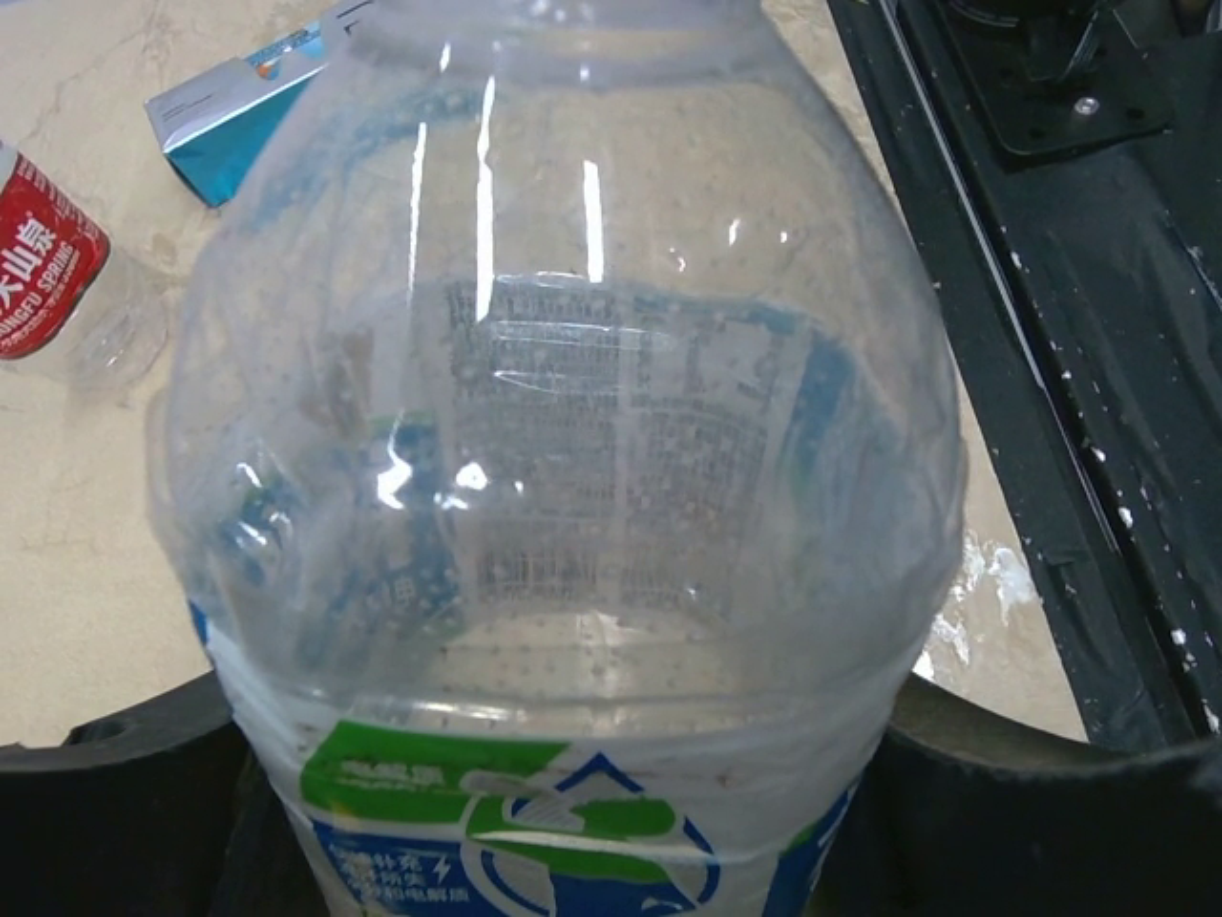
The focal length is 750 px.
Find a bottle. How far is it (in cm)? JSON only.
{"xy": [600, 281], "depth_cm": 27.7}
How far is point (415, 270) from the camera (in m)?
0.28
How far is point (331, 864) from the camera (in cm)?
7.0
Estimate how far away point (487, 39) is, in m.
0.34
